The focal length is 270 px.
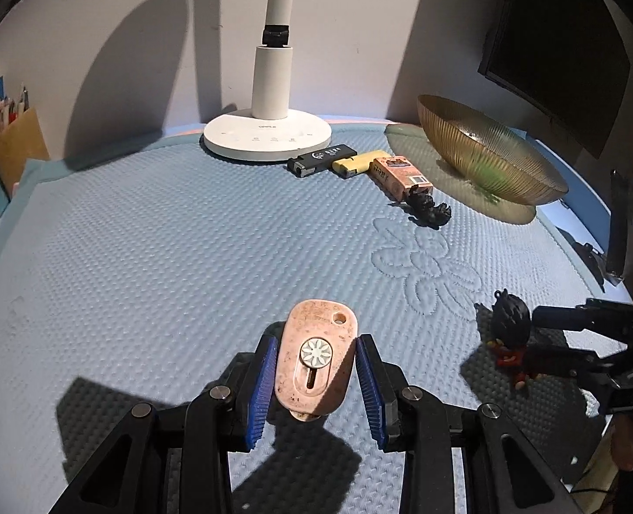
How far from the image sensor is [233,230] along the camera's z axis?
0.632 ft

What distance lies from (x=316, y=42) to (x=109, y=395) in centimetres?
45.4

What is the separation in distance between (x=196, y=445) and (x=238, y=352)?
84 millimetres

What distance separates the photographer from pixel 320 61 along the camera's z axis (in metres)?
0.33

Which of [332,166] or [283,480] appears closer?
[283,480]

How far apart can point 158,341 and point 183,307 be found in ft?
0.09

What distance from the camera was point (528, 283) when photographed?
0.668 ft

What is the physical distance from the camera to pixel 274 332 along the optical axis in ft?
0.47

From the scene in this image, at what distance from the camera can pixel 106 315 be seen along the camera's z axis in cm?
13.0

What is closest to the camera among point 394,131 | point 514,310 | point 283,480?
point 283,480

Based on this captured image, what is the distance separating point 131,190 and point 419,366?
0.926 feet

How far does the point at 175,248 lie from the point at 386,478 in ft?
0.64

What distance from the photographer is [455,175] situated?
12.50 inches

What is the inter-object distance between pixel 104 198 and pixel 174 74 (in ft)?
0.69

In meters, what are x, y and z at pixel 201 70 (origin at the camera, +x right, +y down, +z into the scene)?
(-0.159, -0.265, 0.285)

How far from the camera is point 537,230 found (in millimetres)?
278

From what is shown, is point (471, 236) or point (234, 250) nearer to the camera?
point (234, 250)

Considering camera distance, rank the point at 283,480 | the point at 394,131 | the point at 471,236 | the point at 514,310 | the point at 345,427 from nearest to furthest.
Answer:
the point at 283,480
the point at 345,427
the point at 514,310
the point at 471,236
the point at 394,131

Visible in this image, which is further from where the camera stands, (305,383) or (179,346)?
(179,346)

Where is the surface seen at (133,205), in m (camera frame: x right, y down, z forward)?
(-0.163, -0.049, 0.198)

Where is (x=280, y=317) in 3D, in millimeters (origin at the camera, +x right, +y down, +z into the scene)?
(-21, 35, 152)

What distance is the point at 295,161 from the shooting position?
0.822 ft

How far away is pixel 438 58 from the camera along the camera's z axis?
13.97 inches
